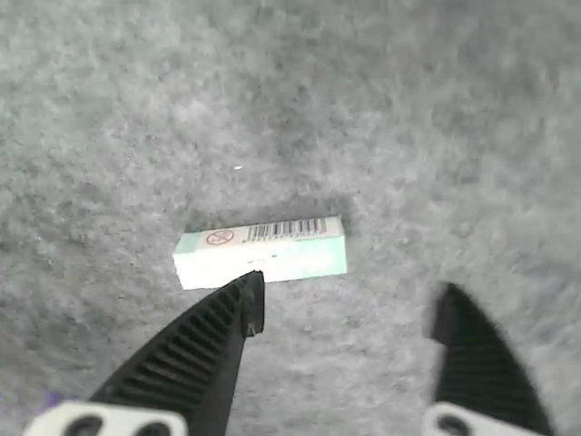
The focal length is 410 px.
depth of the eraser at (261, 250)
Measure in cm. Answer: 14.1
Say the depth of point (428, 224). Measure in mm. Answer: 154
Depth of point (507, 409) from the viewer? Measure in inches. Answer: 3.0
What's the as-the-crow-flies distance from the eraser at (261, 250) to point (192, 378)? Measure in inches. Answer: 2.3
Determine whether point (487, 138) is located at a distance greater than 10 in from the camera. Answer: no
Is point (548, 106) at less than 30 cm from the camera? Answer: yes
